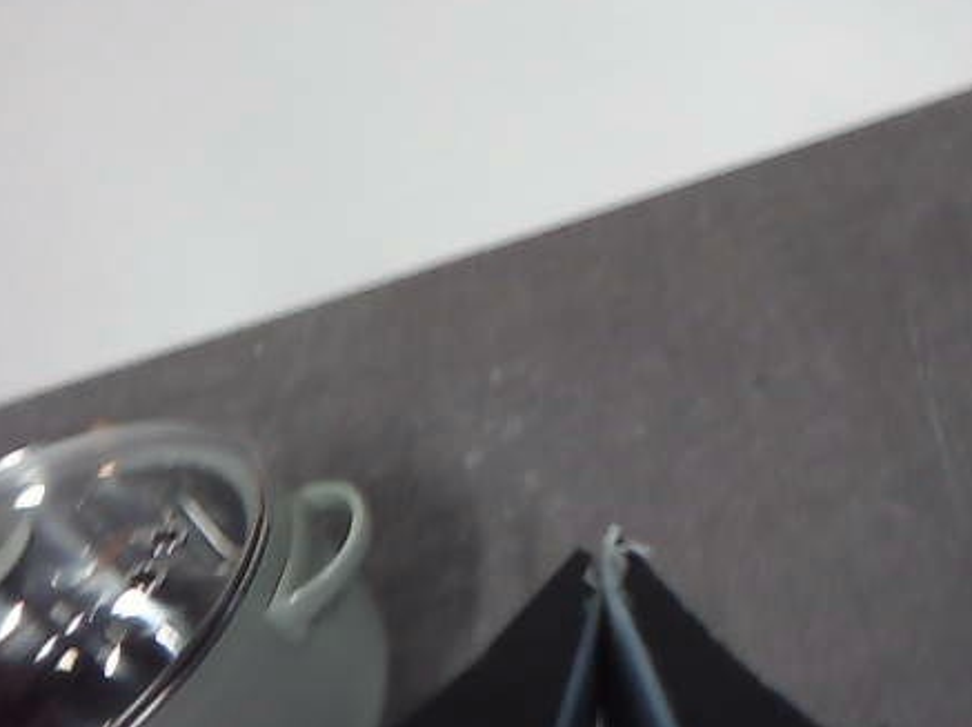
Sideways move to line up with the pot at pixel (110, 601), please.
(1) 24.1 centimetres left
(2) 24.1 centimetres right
1
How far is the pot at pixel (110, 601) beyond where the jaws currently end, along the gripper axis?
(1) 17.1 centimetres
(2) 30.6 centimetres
2
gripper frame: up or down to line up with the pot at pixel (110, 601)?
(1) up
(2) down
2
